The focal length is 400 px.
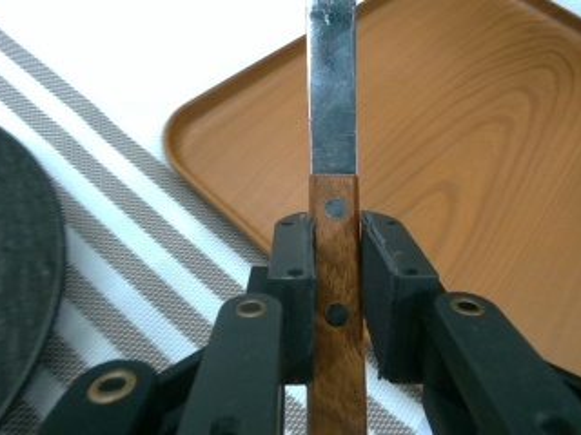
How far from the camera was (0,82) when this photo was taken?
23.9cm

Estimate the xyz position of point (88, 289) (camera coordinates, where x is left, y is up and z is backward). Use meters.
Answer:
(0.093, -0.033, -0.184)

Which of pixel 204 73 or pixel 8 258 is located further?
pixel 204 73

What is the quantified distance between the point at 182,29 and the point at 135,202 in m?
0.151

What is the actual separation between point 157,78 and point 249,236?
0.445ft

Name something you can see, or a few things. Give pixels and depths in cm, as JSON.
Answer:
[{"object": "wooden handle", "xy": [336, 299], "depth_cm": 9.2}, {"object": "steel blade", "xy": [333, 100], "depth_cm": 10.1}]

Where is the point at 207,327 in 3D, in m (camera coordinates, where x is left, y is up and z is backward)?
(0.038, -0.050, -0.182)

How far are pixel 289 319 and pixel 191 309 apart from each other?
0.121 meters

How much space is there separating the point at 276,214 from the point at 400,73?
0.161 meters

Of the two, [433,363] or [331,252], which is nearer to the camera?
[433,363]

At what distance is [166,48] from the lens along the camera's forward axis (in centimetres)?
27.5

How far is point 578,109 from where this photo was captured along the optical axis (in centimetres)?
30.4

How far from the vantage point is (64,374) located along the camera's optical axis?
0.541ft

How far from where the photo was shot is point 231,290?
19.2 cm

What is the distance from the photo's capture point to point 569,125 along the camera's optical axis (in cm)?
29.2

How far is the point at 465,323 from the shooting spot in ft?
0.213

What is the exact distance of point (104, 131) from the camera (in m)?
0.231

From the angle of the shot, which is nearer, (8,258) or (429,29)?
(8,258)
